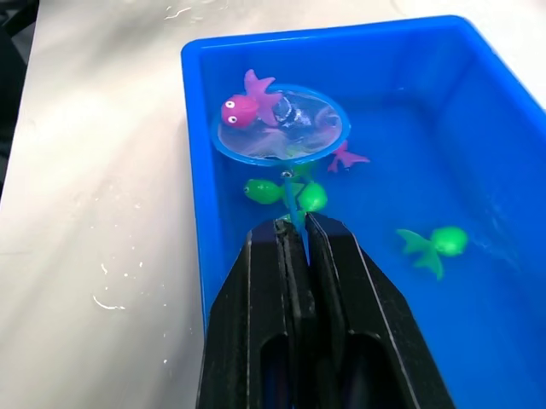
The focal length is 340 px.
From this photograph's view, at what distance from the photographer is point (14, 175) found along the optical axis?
10.54 inches

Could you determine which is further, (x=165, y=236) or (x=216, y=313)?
(x=165, y=236)

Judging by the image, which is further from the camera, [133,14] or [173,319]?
[133,14]

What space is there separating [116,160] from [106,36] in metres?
0.19

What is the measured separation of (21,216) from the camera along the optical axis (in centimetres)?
24.7

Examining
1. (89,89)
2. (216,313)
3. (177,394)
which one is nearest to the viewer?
(216,313)

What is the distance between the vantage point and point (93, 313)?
21.2 cm

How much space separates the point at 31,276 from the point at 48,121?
0.494 ft

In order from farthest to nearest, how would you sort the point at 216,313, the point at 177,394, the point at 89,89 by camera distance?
the point at 89,89 > the point at 177,394 > the point at 216,313

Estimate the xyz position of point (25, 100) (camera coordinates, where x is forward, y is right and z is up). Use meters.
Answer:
(0.317, -0.235, 0.096)

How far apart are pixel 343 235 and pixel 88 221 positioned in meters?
0.23

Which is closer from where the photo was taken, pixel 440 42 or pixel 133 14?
pixel 440 42

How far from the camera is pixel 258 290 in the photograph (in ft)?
0.20

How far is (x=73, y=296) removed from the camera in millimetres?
218

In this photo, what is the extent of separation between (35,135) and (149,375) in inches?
9.08

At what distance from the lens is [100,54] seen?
0.35 meters

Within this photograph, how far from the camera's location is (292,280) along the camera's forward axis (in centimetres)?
6.7

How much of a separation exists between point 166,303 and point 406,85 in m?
0.24

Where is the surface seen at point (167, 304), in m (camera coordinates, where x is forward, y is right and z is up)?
(0.215, -0.067, -0.067)

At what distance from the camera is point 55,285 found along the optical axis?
22.1 centimetres

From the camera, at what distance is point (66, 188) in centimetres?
26.1

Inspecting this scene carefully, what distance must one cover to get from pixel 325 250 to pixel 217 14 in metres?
0.40

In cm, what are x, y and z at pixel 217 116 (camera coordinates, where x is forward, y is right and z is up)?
(18.5, -3.0, 4.7)
